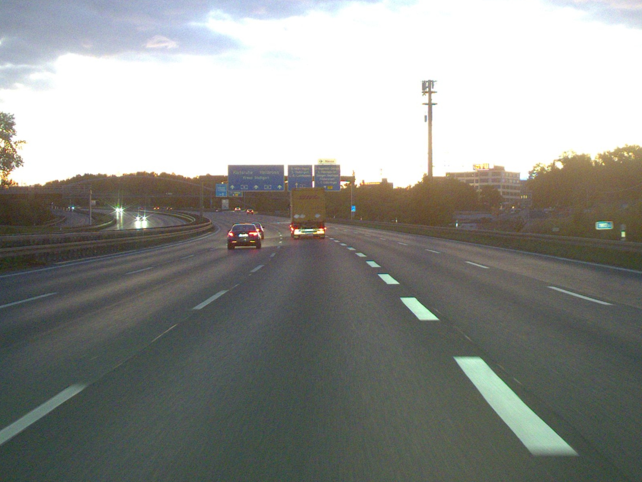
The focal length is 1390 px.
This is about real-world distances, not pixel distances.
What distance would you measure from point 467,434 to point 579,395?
8.32 feet

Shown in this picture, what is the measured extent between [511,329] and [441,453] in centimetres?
1039

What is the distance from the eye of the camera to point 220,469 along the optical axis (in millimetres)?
8677

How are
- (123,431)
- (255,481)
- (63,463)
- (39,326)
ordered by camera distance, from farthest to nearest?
(39,326)
(123,431)
(63,463)
(255,481)

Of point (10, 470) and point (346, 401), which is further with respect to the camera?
point (346, 401)

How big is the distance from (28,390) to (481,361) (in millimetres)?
5057

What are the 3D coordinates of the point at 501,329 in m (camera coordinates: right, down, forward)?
(2.54, 1.24, 19.53)

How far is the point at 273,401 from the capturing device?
11937mm

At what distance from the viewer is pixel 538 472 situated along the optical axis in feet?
28.2

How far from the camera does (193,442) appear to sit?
9888mm

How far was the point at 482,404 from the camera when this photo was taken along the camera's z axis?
11670 mm

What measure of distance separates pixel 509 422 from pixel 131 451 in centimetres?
296

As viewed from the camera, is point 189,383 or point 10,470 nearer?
point 10,470

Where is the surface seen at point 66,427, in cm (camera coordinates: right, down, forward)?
(-191, 139, 1043)

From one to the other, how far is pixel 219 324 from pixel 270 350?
405 cm

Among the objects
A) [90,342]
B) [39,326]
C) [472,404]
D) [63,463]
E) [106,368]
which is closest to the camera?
[63,463]

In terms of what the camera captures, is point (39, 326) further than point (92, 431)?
Yes

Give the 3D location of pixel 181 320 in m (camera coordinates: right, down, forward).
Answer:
(-2.17, 1.23, 21.67)

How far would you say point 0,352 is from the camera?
16686mm

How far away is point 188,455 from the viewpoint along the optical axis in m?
9.18

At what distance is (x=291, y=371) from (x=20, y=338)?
18.7 feet

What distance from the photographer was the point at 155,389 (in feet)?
42.0

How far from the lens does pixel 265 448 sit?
31.1 ft
